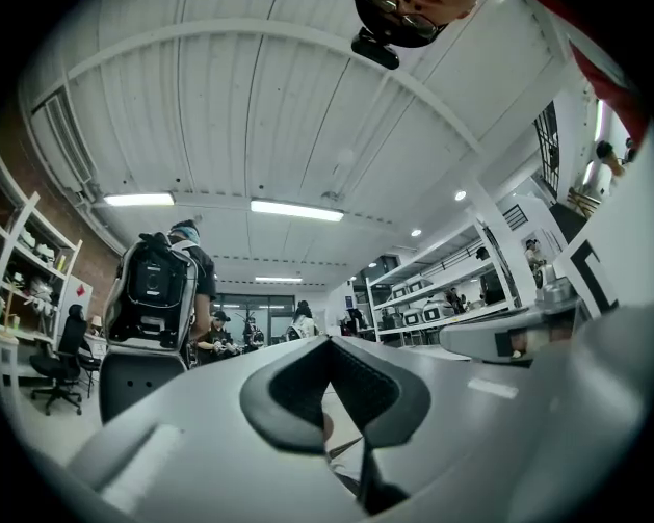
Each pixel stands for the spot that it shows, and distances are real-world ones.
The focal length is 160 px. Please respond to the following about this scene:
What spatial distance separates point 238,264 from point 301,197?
2.638 meters

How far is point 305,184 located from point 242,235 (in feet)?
5.284

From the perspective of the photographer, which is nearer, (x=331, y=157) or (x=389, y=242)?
(x=331, y=157)

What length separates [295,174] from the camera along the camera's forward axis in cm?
178.0

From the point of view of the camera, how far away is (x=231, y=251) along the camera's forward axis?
3110mm

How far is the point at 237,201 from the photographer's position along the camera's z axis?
1.921 m

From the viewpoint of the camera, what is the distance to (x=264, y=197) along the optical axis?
2.014 metres

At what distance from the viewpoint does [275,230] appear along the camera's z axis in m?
2.718

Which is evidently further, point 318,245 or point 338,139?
point 318,245

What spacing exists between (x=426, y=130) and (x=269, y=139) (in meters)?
1.785

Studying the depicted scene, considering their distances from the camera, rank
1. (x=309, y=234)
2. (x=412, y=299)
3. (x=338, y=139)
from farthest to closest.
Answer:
(x=309, y=234), (x=412, y=299), (x=338, y=139)

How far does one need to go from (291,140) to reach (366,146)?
842 mm

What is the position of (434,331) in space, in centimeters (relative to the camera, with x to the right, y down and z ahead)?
(278.6, 182.4, 342.1)

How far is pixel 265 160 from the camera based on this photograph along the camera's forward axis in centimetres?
154.8

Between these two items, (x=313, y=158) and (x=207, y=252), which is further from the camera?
(x=207, y=252)

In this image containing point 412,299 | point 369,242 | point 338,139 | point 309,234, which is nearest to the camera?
point 338,139

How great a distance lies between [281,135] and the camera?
1325mm

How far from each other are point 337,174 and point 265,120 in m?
1.047

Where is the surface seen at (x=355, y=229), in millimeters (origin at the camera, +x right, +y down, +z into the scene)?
(544, -626, 2963)

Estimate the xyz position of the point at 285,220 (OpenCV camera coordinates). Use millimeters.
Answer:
(-699, -683, 2528)

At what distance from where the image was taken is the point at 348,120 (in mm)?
1248

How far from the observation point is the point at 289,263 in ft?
12.949

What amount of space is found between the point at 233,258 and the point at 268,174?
2464 mm
